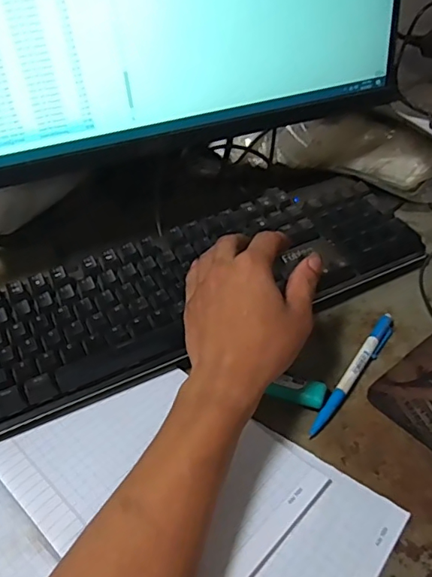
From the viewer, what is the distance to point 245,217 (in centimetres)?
48.9

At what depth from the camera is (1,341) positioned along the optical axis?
38.5 cm

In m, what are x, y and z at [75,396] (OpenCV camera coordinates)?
(-0.109, 0.084, 0.376)

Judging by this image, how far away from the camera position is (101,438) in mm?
353

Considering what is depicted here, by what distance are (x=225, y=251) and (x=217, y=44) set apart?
7.58 inches

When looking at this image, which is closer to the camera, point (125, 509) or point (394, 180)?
point (125, 509)

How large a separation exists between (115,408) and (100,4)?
0.31 m

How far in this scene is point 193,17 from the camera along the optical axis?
1.407 ft

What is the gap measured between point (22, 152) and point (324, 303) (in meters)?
0.30

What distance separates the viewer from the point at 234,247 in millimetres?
389

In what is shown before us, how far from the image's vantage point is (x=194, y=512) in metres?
0.26

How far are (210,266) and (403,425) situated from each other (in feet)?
0.60

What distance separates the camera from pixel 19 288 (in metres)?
0.42

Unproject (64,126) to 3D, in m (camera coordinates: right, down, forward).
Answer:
(-0.130, -0.137, 0.428)

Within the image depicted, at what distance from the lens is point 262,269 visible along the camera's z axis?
1.137 ft

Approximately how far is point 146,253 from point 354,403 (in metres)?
0.22

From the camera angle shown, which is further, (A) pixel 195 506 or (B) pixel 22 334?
(B) pixel 22 334

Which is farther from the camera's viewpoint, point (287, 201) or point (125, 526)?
point (287, 201)

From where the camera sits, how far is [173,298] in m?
0.42

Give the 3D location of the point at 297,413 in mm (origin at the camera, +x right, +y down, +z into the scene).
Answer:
(62, 96, 378)

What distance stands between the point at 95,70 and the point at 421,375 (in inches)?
14.12

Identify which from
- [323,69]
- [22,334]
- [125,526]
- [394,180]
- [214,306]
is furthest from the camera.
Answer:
[394,180]

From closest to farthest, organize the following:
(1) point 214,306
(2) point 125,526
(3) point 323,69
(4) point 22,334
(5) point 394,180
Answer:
(2) point 125,526
(1) point 214,306
(4) point 22,334
(3) point 323,69
(5) point 394,180
